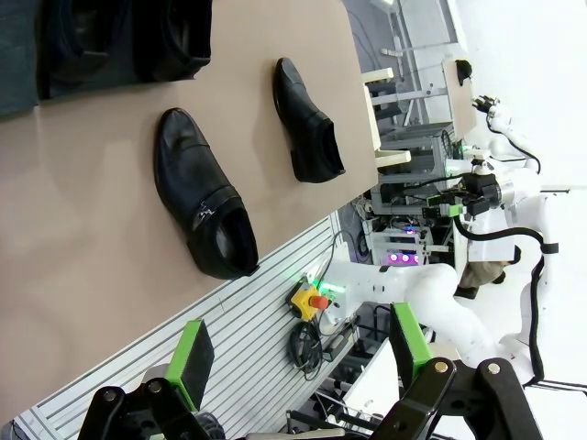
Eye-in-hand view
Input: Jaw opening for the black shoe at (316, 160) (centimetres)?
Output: Approx. 8.5 cm.
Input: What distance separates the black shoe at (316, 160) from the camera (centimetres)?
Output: Approx. 65.6 cm.
